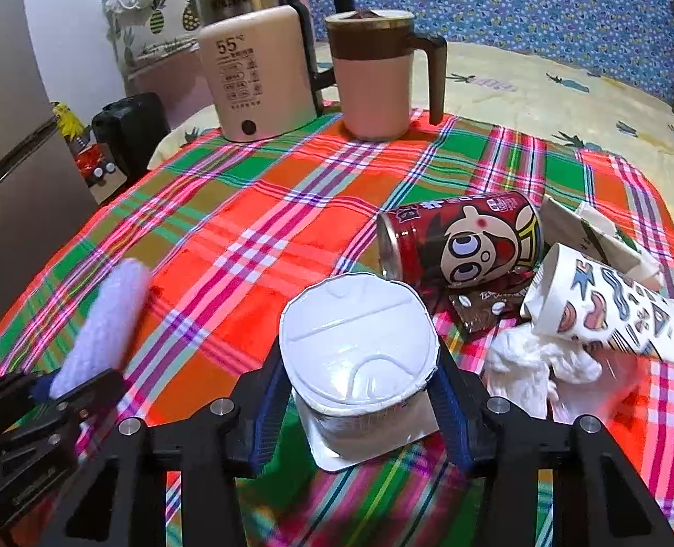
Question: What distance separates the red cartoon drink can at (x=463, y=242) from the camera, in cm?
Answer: The camera is 14.6 centimetres from the red cartoon drink can at (x=463, y=242).

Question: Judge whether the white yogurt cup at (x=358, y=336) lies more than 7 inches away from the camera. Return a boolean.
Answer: False

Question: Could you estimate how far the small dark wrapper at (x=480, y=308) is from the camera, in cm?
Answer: About 15.6 centimetres from the camera.

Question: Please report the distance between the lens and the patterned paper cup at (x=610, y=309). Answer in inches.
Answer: I'd estimate 3.6 inches.

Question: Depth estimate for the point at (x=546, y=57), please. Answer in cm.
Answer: Depth: 83.4 centimetres.

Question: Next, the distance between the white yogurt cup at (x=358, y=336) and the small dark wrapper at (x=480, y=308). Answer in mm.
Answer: The distance is about 94 millimetres.

